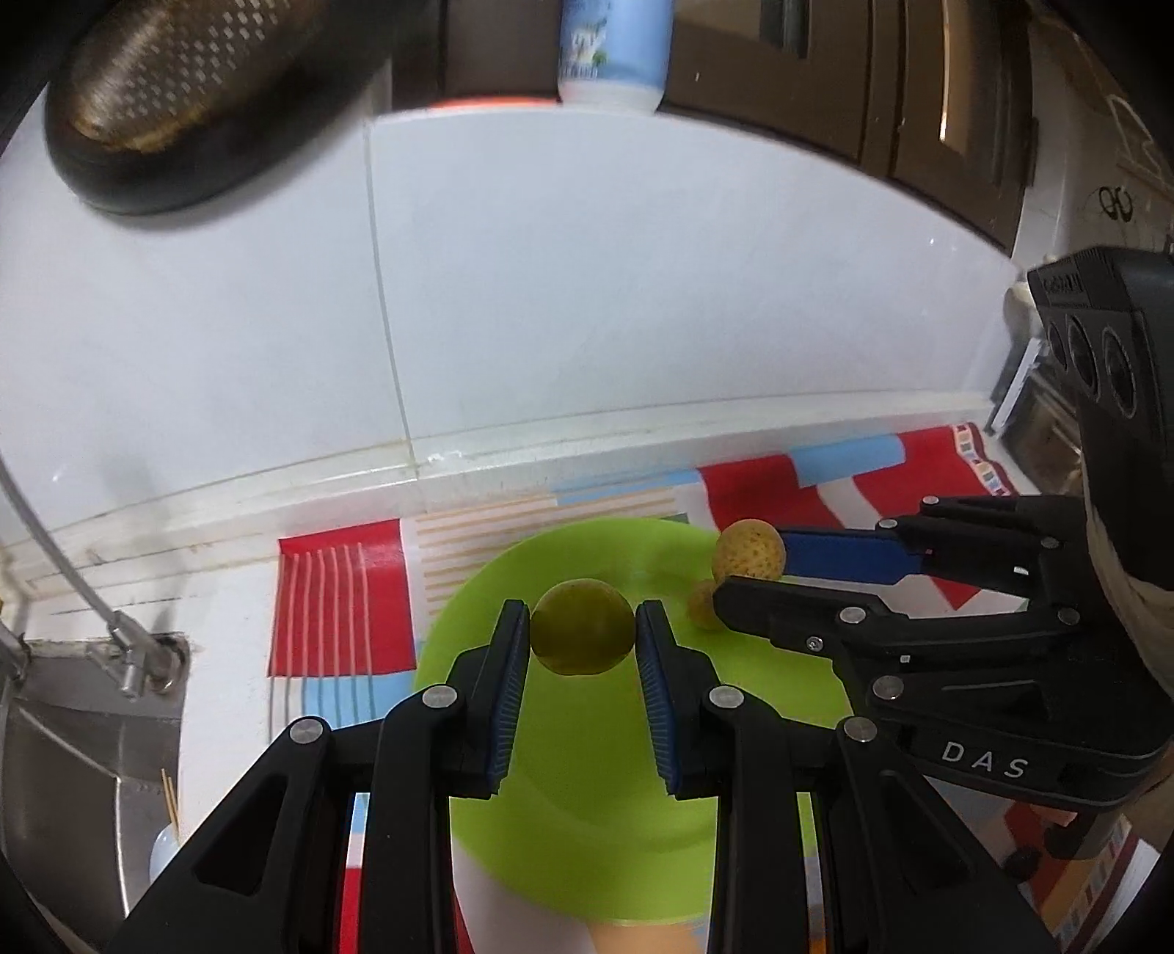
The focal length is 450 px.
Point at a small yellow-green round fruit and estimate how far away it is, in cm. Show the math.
Pixel: (585, 624)
Edges: (582, 579), (582, 674)
Apparent size = 674 - 579 = 95 px
Real size: about 2.5 cm
Depth = focal length * real size / apparent size = 450 * 2.5 / 95 = 11.8 cm
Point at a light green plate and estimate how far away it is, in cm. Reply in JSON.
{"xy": [585, 833], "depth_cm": 15.1}
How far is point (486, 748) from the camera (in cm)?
6.7
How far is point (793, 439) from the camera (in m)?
0.329
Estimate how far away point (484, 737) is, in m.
0.069
